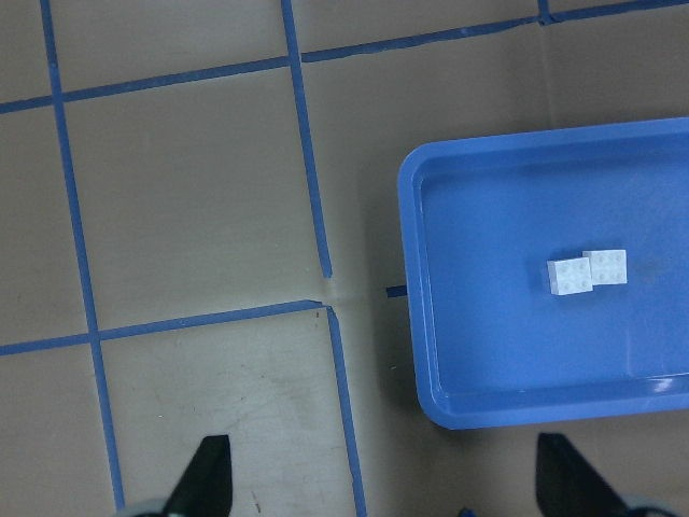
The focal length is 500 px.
- With 50 cm more along my pointing direction, would I still be short of the block near (571, 275)? Return a boolean.
- false
- Determine the left-right offset of the block near (571, 275) from the fingertips. Measure in cm.
- 19.4 cm to the right, roughly.
- Homework: in the wrist camera image, how far above or below the gripper axis is the block near (571, 275), in cm?
- About 0.9 cm up.
